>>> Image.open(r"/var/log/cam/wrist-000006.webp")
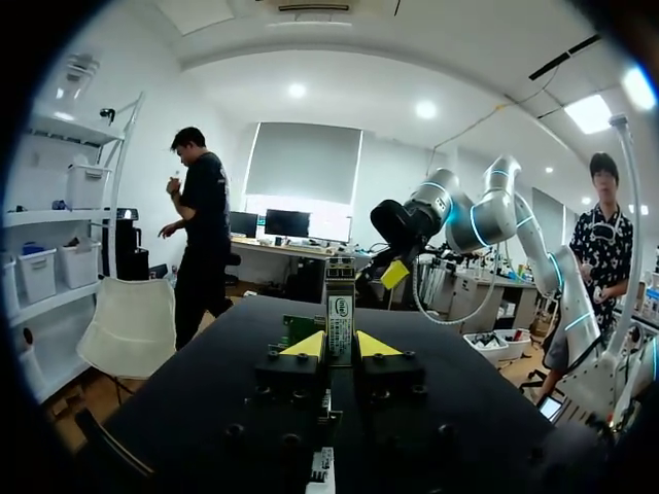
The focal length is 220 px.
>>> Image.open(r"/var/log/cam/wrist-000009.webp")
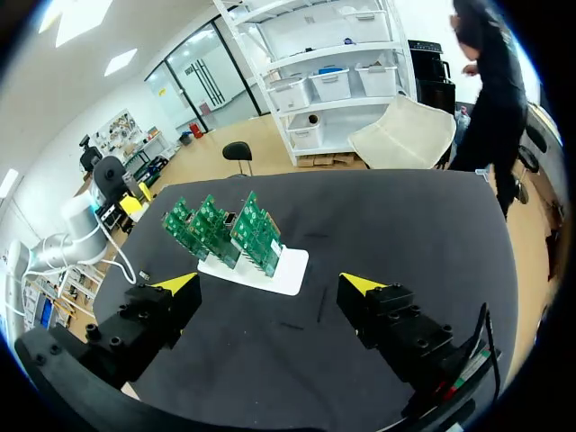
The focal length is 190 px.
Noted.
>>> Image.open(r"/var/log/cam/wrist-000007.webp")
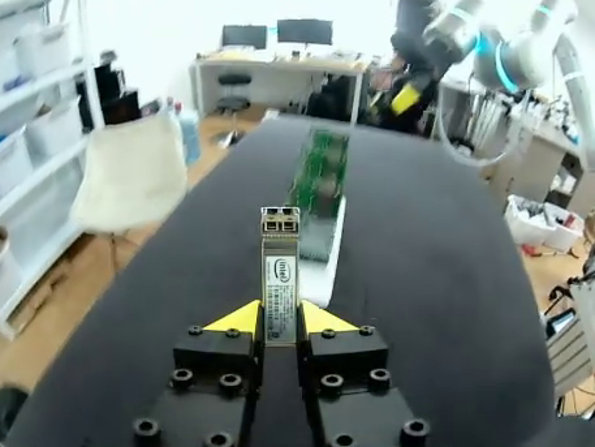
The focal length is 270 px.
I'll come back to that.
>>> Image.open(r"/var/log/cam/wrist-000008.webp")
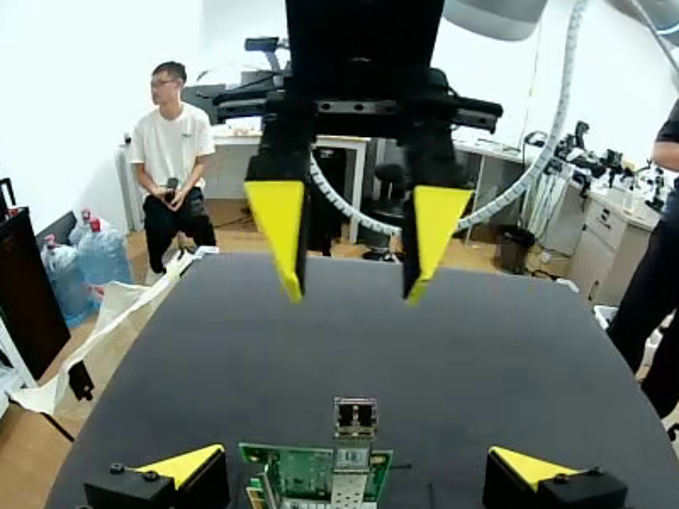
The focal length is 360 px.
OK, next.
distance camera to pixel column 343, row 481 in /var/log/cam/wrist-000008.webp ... 0.13 metres
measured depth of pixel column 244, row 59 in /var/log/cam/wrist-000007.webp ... 2.31 metres
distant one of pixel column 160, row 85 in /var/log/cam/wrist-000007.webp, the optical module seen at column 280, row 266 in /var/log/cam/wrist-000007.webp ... Pixel column 160, row 85 in /var/log/cam/wrist-000007.webp
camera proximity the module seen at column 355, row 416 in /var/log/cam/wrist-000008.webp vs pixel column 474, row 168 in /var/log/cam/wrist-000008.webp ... The module seen at column 355, row 416 in /var/log/cam/wrist-000008.webp
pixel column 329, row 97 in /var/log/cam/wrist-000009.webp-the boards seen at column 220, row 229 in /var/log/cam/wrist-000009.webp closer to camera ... The boards seen at column 220, row 229 in /var/log/cam/wrist-000009.webp
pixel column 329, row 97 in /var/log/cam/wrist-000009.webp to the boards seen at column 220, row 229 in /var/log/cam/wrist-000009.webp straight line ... 1.33 metres
